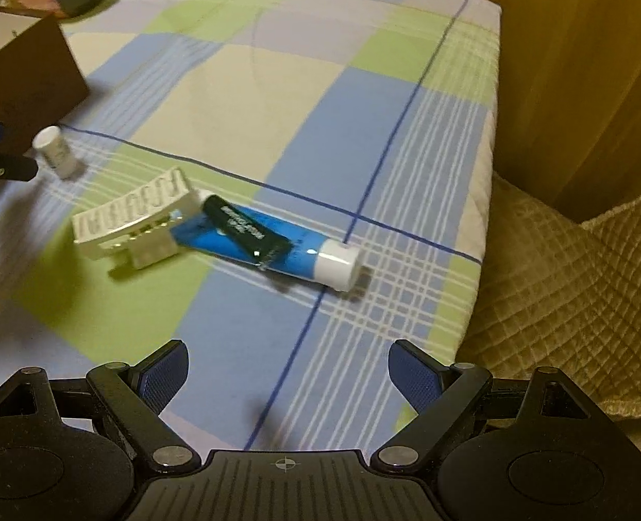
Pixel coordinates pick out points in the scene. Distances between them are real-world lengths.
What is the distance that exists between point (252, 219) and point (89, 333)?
0.464ft

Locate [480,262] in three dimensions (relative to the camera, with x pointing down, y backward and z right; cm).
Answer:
(0.1, -26.5, 11.7)

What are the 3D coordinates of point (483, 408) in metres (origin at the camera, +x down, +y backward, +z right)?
(0.035, -0.082, 0.040)

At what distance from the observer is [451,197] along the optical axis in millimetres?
288

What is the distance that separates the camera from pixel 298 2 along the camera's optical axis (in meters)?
0.426

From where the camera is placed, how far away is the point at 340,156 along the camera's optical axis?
0.304 metres

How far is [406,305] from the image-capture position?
0.248 m

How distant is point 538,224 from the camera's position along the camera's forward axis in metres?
0.645

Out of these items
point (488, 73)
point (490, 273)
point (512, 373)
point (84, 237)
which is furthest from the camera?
point (490, 273)

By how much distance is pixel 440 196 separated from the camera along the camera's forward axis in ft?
0.944

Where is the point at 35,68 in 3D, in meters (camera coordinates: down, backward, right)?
(-0.191, -0.270, -0.277)

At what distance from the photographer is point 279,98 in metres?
0.336

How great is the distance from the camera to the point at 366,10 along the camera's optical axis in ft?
1.363

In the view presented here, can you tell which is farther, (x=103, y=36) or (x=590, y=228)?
(x=590, y=228)

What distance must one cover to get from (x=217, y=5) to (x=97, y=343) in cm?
45.3

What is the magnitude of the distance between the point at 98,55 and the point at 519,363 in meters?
0.748

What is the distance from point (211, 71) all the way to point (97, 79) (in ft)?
0.486

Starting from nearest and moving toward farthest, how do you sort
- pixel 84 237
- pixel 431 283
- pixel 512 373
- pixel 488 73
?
pixel 84 237 → pixel 431 283 → pixel 488 73 → pixel 512 373

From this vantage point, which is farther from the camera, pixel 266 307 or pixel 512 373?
pixel 512 373

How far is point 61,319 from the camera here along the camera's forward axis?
0.777 feet

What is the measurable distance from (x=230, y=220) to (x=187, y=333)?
7.8cm

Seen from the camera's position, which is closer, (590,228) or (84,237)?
(84,237)
